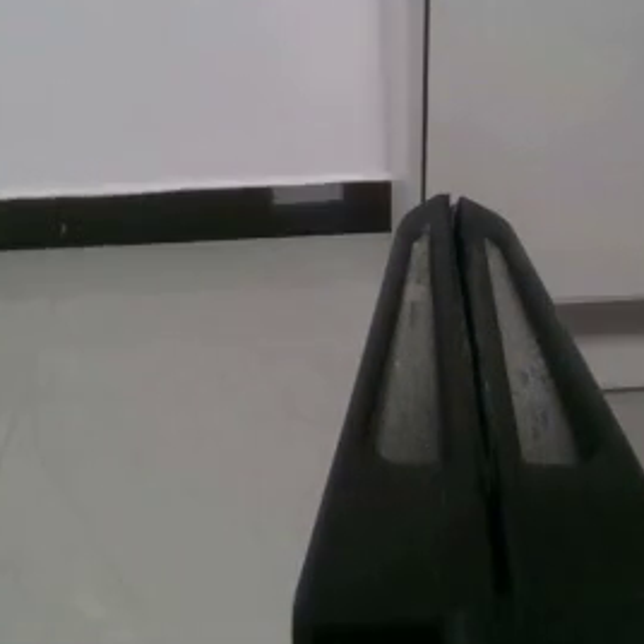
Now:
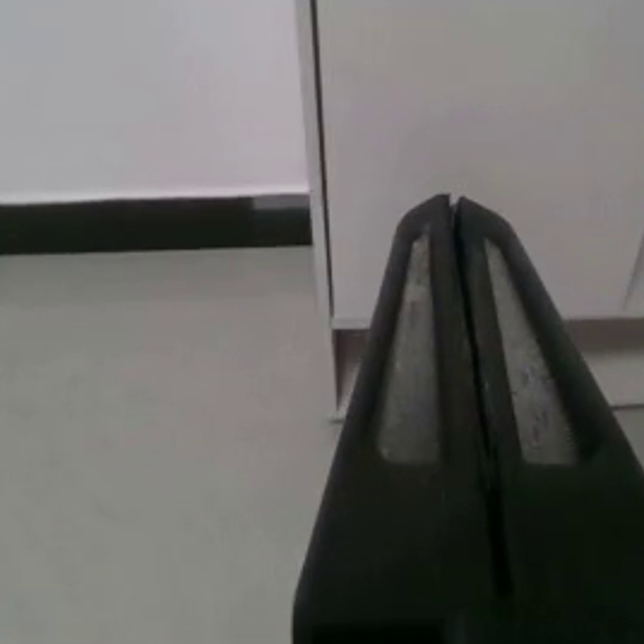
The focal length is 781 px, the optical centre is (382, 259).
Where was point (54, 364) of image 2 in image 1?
[134, 352]
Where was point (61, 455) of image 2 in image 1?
[150, 440]
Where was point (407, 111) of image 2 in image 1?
[509, 94]
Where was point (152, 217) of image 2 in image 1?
[222, 207]
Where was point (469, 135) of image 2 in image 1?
[568, 116]
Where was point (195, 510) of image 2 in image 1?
[286, 491]
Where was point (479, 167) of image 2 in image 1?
[575, 147]
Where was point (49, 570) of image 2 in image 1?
[148, 551]
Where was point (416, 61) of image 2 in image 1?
[522, 43]
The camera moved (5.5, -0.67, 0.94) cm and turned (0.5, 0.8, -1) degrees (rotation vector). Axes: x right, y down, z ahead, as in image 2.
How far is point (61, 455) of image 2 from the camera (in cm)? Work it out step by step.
In image 1: (150, 440)
Lens distortion: small
With the camera's turn undone = (150, 440) rotated by (-0.5, -0.8, 1) degrees = (134, 444)
Shift in x = 134 - 61 = 73 px
Pixels from centre = 134 - 382 = -248 px
Depth = (focal length · move right - pixels from centre · move ahead) / shift = (781 · 5.5 - (-248) · 0.94) / 73 = (4295.5 - (-233.12)) / 73 = 4528.62 / 73 = 62.0 cm
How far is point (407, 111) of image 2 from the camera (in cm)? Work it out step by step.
In image 1: (509, 94)
Lens distortion: small
With the camera's turn undone = (509, 94) rotated by (-0.5, -0.8, 1) degrees = (500, 104)
Shift in x = 500 - 407 = 93 px
Pixels from centre = 500 - 382 = 118 px
Depth = (focal length · move right - pixels from centre · move ahead) / shift = (781 · 5.5 - 118 · 0.94) / 93 = (4295.5 - 110.92) / 93 = 4184.58 / 93 = 45.0 cm
